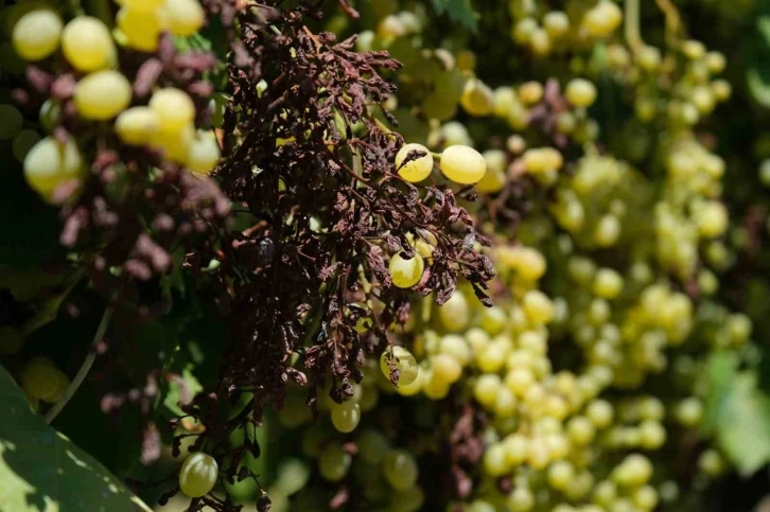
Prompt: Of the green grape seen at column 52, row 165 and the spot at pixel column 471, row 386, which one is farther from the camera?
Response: the spot at pixel column 471, row 386

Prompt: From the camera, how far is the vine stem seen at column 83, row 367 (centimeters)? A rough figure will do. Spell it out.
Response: forty-five centimetres

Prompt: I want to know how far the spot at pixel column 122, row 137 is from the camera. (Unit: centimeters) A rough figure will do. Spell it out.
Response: thirty-eight centimetres

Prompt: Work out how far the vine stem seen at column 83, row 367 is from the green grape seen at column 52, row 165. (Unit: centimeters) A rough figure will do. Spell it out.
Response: ten centimetres

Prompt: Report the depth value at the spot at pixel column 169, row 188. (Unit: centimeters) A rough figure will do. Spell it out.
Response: thirty-nine centimetres

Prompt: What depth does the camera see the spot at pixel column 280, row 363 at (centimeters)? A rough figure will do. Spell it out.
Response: forty-three centimetres

